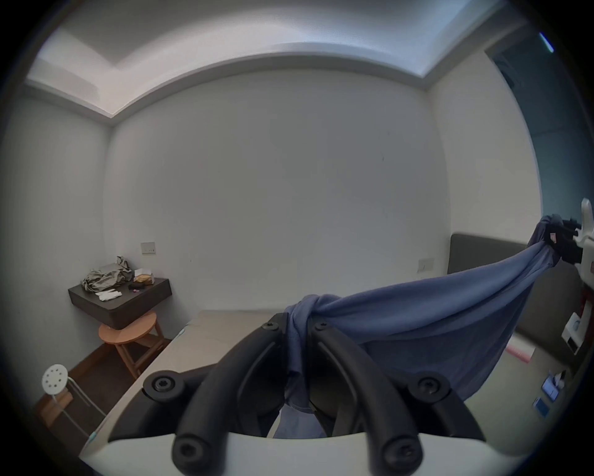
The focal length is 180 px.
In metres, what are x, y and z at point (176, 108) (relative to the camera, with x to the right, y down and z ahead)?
(-1.059, -1.139, 1.016)

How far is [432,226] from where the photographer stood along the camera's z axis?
1.109 metres

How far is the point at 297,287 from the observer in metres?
1.134

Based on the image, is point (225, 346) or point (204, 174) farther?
point (204, 174)

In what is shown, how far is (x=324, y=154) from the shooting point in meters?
1.073

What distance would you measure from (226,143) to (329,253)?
3.413 feet

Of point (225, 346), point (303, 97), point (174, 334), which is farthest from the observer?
point (174, 334)

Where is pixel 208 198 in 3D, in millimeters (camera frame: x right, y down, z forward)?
(-611, -277, 1086)

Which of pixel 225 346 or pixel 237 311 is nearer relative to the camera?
pixel 225 346

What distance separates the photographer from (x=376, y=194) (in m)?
1.094

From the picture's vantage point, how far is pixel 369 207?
3.608ft

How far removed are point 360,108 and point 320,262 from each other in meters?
1.193

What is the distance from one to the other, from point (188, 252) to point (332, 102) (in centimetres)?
152.7

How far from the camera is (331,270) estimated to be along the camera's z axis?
1.127m

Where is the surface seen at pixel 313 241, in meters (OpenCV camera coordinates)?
(0.101, 0.017, 1.113)

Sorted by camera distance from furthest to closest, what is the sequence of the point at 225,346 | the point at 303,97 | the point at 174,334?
the point at 174,334, the point at 303,97, the point at 225,346

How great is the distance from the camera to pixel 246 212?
3.598ft

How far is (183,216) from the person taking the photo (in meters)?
1.093

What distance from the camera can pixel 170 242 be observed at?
1106mm

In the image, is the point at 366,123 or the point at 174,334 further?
the point at 174,334

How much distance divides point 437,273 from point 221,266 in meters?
1.672

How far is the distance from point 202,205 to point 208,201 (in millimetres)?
54

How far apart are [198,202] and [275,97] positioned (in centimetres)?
96.0
